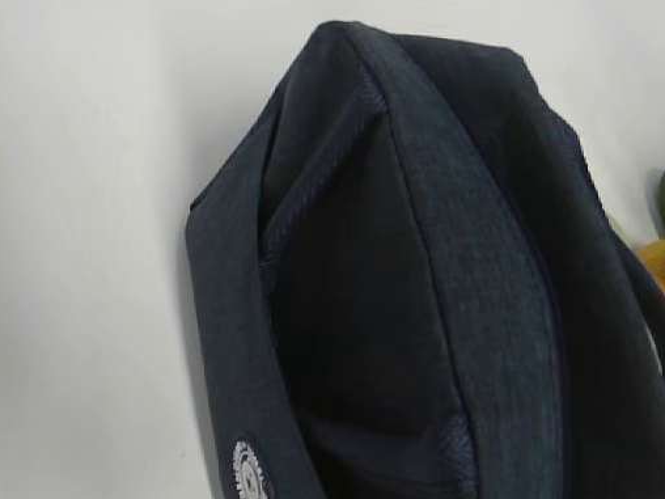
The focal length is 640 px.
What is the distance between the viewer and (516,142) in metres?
0.219

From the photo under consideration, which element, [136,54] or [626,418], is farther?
[136,54]

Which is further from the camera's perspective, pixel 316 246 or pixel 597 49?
pixel 597 49

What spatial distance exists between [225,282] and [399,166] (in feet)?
0.382

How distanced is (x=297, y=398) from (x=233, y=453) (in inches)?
2.36

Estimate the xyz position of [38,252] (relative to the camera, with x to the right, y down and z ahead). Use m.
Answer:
(-0.153, 0.001, 0.337)

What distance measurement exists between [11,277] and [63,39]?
0.514 ft

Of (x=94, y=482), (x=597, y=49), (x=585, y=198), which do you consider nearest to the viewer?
(x=585, y=198)

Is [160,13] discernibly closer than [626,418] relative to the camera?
No

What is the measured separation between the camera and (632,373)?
19.7 cm

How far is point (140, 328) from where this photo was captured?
336 millimetres

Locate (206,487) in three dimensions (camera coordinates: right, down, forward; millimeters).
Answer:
(-61, 116, 314)

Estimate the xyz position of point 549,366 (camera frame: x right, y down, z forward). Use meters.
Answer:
(0.064, 0.034, 0.190)

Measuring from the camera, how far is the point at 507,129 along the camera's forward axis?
0.221 m

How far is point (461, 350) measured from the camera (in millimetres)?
179

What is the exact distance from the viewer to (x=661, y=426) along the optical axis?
0.194 m

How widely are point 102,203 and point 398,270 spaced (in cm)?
22.2

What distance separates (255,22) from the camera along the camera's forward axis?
45.0 cm

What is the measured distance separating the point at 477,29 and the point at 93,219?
0.339m

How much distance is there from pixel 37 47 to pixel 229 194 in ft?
0.618

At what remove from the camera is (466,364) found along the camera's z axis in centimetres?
17.8

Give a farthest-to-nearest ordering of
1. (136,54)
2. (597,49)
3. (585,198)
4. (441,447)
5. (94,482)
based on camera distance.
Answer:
1. (597,49)
2. (136,54)
3. (94,482)
4. (585,198)
5. (441,447)

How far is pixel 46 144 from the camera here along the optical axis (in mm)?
363
